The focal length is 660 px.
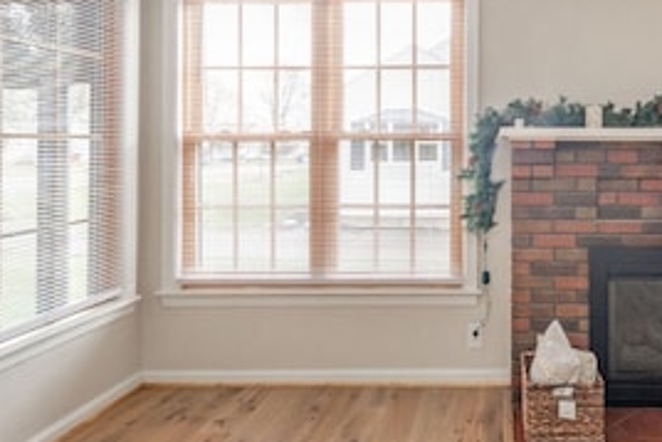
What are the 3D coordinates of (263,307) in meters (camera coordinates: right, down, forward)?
(-0.33, 0.47, 4.05)

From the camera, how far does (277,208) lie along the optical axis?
4015 millimetres

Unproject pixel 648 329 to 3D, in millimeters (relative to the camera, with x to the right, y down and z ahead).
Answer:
(1722, 600, 3365)

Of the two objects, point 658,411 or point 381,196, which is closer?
point 658,411

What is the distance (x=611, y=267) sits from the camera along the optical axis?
3.36m

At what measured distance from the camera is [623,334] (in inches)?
134

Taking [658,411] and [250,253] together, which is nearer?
[658,411]

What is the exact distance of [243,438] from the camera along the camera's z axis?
343cm

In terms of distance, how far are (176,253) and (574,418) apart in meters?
2.40

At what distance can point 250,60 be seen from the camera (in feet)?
13.0

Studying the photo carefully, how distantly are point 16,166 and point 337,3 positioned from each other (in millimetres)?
1767

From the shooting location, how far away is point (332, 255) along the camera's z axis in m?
3.95

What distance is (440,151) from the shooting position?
375 cm

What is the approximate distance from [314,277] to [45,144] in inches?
58.7

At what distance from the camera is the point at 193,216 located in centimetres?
414

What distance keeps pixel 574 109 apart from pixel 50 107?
2.56 meters

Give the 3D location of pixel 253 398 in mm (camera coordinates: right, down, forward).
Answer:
(-360, 934, 3906)

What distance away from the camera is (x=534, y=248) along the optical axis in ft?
11.4

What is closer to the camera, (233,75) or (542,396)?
(542,396)

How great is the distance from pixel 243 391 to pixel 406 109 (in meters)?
1.82

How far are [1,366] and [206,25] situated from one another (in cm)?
198
